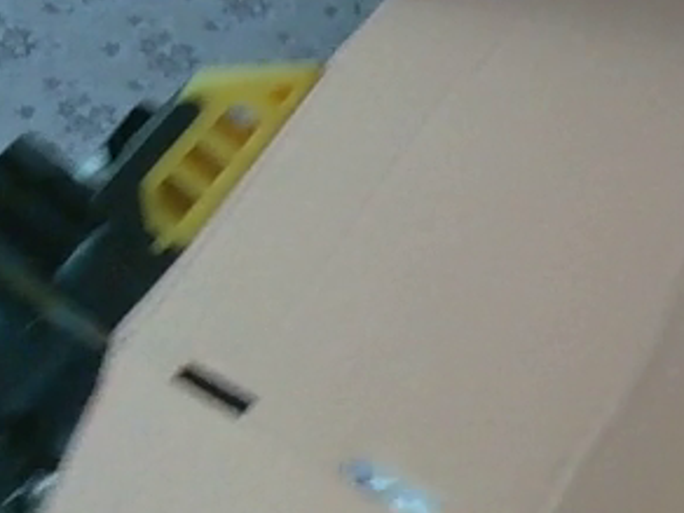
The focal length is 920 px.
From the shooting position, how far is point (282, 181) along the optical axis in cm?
21.1

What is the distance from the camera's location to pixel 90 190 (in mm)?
275

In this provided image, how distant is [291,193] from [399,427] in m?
0.06

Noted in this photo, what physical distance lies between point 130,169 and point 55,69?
595 mm

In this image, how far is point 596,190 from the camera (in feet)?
0.60

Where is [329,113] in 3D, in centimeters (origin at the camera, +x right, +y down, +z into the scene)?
(-0.3, -3.4, 21.8)

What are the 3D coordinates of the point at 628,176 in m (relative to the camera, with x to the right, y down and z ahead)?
(0.059, -0.017, 0.183)

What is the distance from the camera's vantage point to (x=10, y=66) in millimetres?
783

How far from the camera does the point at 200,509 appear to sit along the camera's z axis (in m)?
0.18

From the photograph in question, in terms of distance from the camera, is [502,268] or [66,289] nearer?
[502,268]

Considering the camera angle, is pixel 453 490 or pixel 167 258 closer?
pixel 453 490

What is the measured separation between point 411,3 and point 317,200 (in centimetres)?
6.2

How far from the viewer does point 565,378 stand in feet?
0.55

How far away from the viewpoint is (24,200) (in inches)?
10.24

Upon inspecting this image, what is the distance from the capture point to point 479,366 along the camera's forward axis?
0.571ft

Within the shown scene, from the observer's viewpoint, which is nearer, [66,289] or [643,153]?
[643,153]

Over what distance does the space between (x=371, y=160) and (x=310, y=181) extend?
0.01 m
